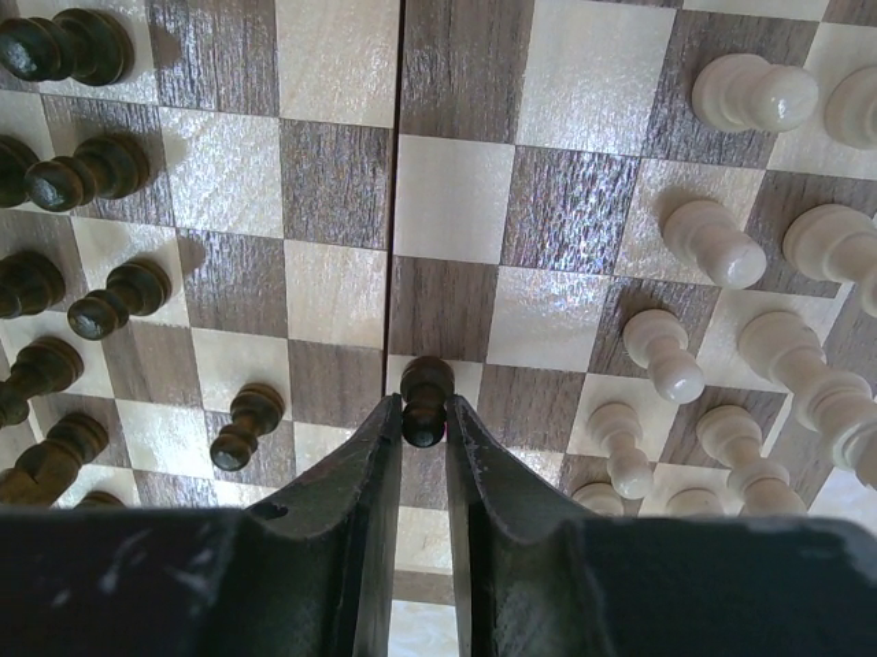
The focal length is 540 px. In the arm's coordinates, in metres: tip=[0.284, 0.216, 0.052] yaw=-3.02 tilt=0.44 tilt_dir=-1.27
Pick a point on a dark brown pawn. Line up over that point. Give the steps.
Dark brown pawn: pixel (84, 47)
Going straight down, the gripper lands at: (424, 405)
Gap right in the picture ~ -0.071 m
Gap up in the picture ~ 0.087 m
Picture right, in the arm's axes = (cos(yaw), sin(yaw)) = (cos(-3.02), sin(-3.02)) = (-0.993, -0.121)
Picture up, in the arm's axes = (-sin(yaw), cos(yaw)) = (0.121, -0.993)
Move = gap right * picture right + gap up * picture up = -0.071 * (-0.993, -0.121) + 0.087 * (0.121, -0.993) = (0.081, -0.078) m
Target = tip + move = (0.284, 0.216) + (0.081, -0.078) = (0.365, 0.138) m
Distance to move = sqrt(0.081**2 + (-0.078)**2) = 0.112 m
Lined up before moving (within 0.02 m)? 0.112 >= 0.02, so no
